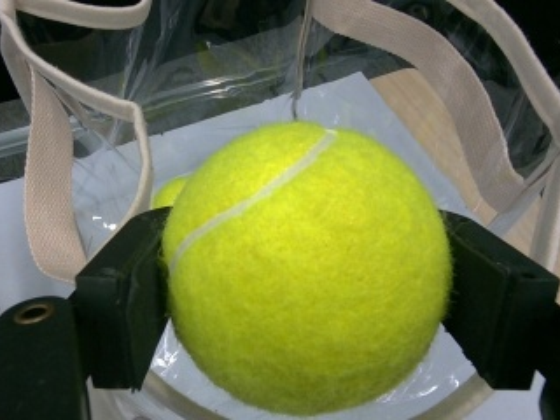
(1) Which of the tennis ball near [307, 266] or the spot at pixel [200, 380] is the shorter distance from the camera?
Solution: tennis ball near [307, 266]
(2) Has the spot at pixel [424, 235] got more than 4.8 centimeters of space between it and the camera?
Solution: yes
